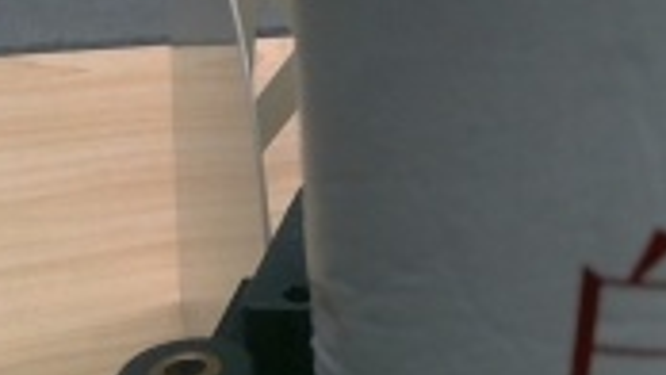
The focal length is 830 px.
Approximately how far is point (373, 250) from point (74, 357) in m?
0.24

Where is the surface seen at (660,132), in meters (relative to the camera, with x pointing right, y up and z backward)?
(0.020, 0.003, -0.048)

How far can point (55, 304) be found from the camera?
295 millimetres

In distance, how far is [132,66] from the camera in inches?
15.85

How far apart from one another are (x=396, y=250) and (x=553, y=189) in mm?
12

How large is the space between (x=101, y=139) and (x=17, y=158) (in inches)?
1.29

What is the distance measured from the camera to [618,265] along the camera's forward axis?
52 millimetres

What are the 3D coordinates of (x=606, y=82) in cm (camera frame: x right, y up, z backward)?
(1.6, 0.6, -4.8)

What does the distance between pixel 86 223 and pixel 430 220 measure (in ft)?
0.94

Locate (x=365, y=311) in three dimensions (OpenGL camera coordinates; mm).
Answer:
(3, -9, -60)

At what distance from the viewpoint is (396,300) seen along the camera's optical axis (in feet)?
0.19

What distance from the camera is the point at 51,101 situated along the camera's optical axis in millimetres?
378

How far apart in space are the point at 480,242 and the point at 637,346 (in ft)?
0.04

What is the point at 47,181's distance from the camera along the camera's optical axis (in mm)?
339

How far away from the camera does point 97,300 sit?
0.978ft

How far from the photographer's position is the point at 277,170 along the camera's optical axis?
0.36 meters

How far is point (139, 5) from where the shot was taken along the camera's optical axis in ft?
4.96
